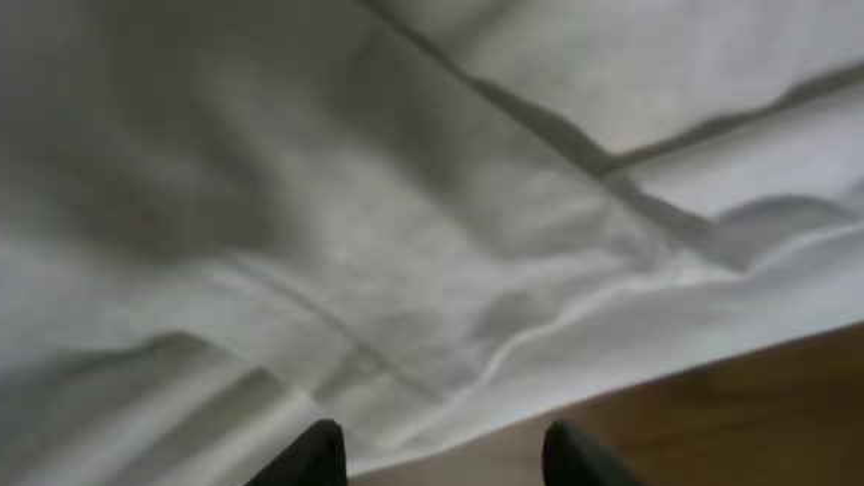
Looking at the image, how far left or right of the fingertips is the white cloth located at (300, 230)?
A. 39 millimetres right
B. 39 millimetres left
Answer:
B.
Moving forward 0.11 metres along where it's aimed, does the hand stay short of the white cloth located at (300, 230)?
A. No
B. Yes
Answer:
A.
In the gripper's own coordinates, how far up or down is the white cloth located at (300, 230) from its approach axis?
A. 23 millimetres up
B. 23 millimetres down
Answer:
A.
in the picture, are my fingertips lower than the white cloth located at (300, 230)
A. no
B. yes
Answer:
B.
